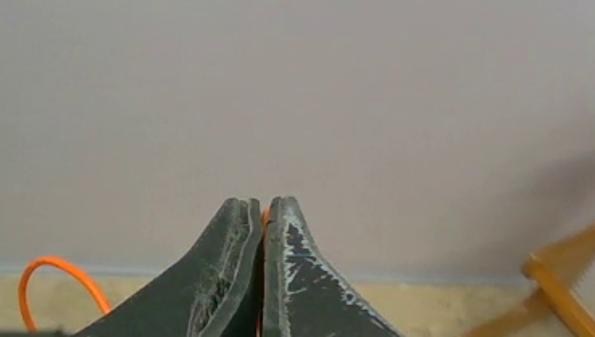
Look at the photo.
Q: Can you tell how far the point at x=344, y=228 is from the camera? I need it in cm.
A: 82.2 cm.
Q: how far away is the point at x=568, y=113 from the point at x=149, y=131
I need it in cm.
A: 43.8 cm.
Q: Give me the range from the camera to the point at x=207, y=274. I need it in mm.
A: 99 mm.
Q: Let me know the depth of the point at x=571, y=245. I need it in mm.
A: 778 mm.
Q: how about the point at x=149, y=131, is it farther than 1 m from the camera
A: No.
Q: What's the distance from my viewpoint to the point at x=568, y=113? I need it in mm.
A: 735 mm.
